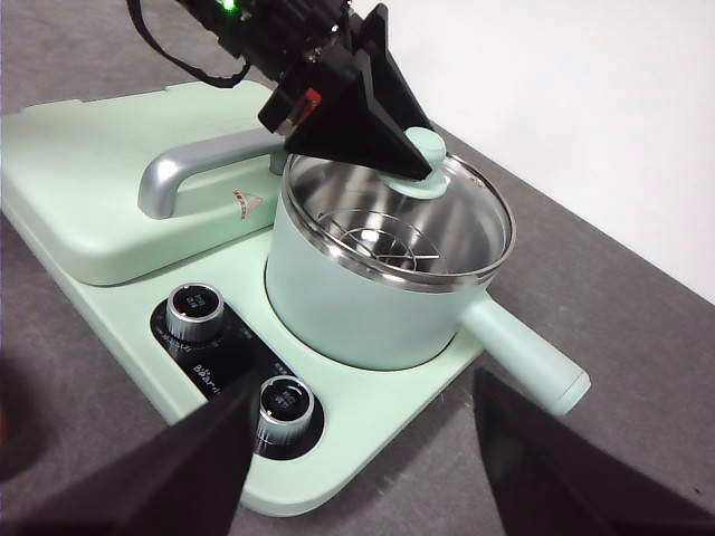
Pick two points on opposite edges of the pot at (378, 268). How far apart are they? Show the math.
True size ≈ 15.1 cm
Edges: (416, 365), (464, 162)
Size in the image = √((464 − 416)² + (365 − 162)²) = 209 px
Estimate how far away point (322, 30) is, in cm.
26.2
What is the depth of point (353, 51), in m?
0.301
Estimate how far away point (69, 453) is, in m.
0.300
